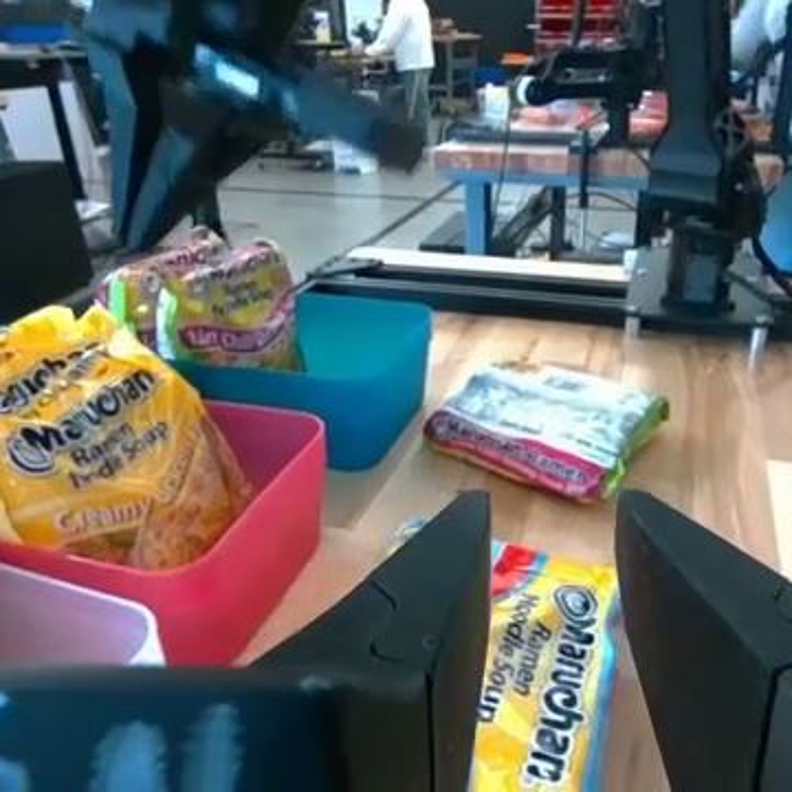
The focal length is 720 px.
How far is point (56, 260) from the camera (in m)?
3.092
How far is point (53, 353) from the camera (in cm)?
34.3
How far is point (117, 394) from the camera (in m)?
0.331
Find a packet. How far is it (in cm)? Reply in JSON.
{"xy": [548, 425], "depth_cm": 42.6}
